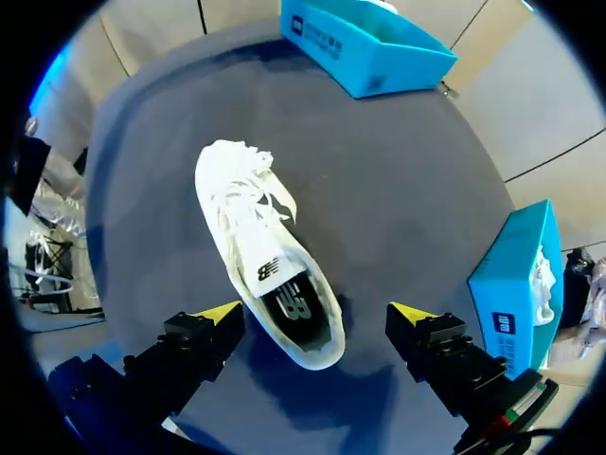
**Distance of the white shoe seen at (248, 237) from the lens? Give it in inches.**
About 6.8 in

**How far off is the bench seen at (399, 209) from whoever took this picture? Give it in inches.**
About 11.5 in

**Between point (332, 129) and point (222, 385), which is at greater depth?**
Point (332, 129)

